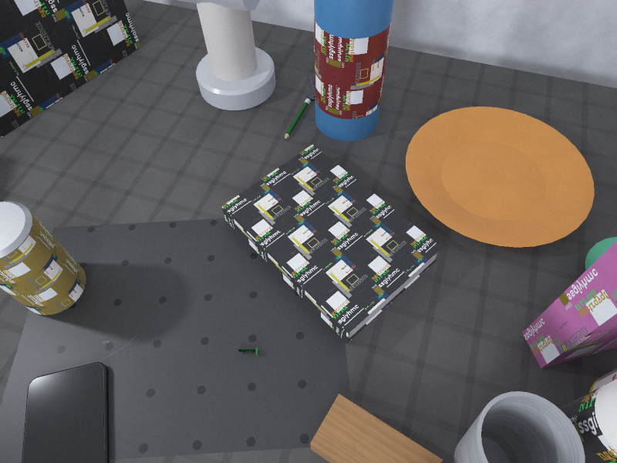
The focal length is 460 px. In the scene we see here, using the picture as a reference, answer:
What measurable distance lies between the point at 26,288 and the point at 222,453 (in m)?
0.242

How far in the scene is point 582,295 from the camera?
367mm

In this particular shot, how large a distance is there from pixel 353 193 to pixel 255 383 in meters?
0.237

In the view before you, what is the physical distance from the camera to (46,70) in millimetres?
641

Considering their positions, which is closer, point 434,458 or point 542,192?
point 434,458

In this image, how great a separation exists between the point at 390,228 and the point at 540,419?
0.767ft

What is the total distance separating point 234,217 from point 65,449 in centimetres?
27.3

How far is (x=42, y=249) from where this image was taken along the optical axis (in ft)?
1.403

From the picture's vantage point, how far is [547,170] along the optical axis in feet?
1.898

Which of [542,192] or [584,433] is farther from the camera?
[542,192]

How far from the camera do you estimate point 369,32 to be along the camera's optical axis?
19.21 inches

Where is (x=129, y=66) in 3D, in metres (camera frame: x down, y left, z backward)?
(-0.258, 0.280, -0.719)

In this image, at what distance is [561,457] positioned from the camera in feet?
1.084

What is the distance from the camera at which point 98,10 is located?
2.151ft

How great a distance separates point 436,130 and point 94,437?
1.707 feet

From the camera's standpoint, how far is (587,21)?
0.660 metres

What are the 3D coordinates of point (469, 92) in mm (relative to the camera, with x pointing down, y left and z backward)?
(-203, -235, -670)

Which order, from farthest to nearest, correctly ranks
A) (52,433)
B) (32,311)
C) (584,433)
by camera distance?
(32,311) → (52,433) → (584,433)

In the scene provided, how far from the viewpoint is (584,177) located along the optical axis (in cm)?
55.4

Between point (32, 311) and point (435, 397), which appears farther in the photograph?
point (32, 311)

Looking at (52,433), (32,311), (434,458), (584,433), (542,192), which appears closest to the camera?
(584,433)

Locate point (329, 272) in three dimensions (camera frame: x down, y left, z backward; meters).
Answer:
(0.042, -0.022, -0.481)

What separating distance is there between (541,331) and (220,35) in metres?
0.499
